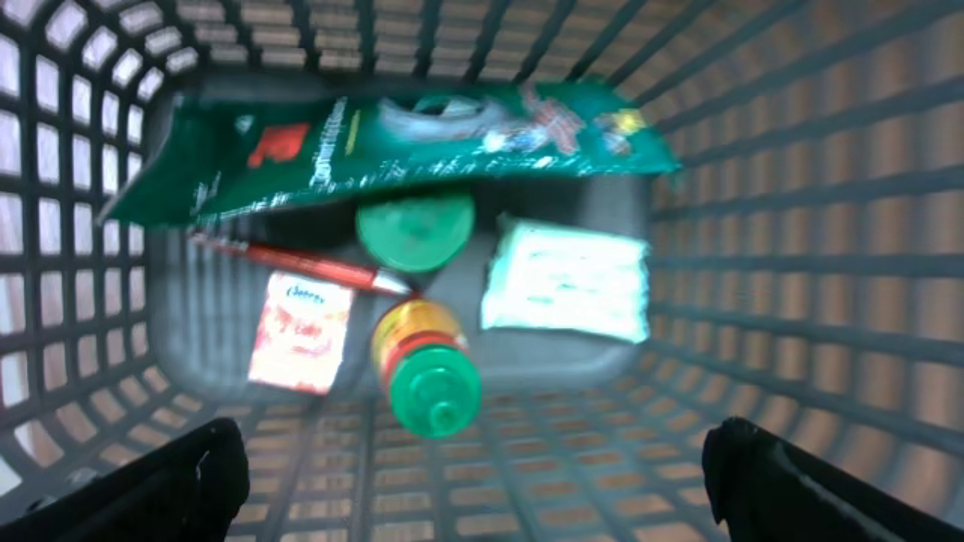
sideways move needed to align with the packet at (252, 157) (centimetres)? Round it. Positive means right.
-13
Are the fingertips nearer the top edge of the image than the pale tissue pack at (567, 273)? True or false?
False.
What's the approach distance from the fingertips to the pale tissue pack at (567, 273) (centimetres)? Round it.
24
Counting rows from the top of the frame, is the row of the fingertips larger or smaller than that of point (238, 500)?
Smaller.
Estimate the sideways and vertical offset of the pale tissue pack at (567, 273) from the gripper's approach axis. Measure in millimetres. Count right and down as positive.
59, 82
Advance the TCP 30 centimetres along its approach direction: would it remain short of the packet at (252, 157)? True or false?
False.
